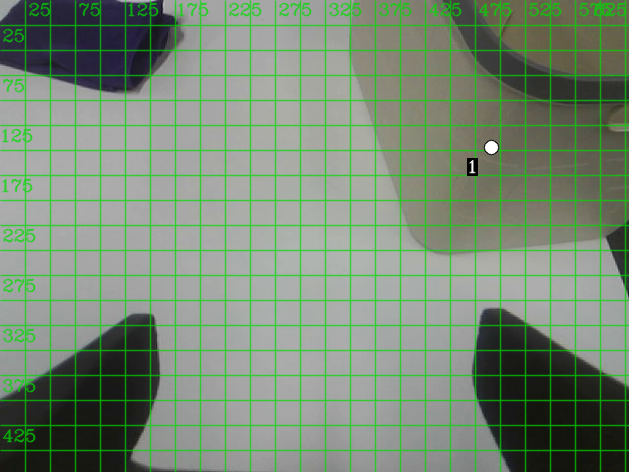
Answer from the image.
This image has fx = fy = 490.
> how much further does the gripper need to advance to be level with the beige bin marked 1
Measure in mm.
196
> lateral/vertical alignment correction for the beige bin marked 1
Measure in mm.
113 right, then 5 up
